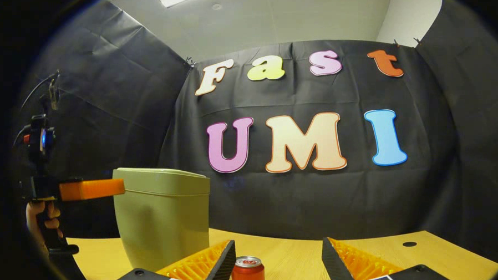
Need the farther of the spot at (x=333, y=208) and the spot at (x=327, y=93) from the camera.
1: the spot at (x=333, y=208)
2: the spot at (x=327, y=93)
2
Need the farther of the spot at (x=290, y=221) and the spot at (x=250, y=78) from the camera.
1: the spot at (x=250, y=78)
2: the spot at (x=290, y=221)
1
Need the farther of the spot at (x=204, y=120) and the spot at (x=199, y=268) from the camera.
1: the spot at (x=204, y=120)
2: the spot at (x=199, y=268)
1
Guess how far the spot at (x=276, y=174) is from the lens.
1: 58 in
2: 17 in
3: 32 in
4: 106 in
3
How far do you reckon the spot at (x=250, y=78) is from the spot at (x=199, y=268)?
1: 29 in
2: 45 in
3: 18 in
2
Measure the straight-line distance from the spot at (x=327, y=93) to the spot at (x=333, y=208).
1: 47 in
2: 14 in
3: 85 in
4: 25 in
4
What is the direct line distance between the spot at (x=290, y=221) and the spot at (x=276, y=174)?
1: 2 in
2: 5 in
3: 10 in
4: 21 in
3
